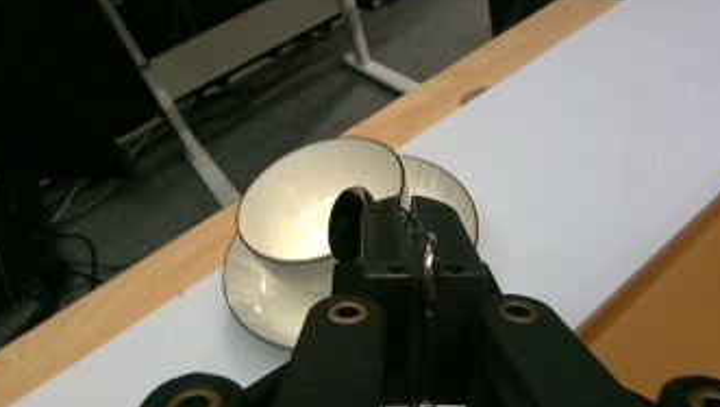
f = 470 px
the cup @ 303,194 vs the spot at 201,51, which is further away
the spot at 201,51
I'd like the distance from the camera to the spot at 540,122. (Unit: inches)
~16.5 inches
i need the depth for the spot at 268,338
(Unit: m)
~0.288 meters
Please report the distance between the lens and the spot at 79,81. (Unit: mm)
~1656 millimeters
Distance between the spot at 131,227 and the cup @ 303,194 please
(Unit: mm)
~1425 millimeters
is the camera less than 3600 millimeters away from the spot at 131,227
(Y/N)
Y
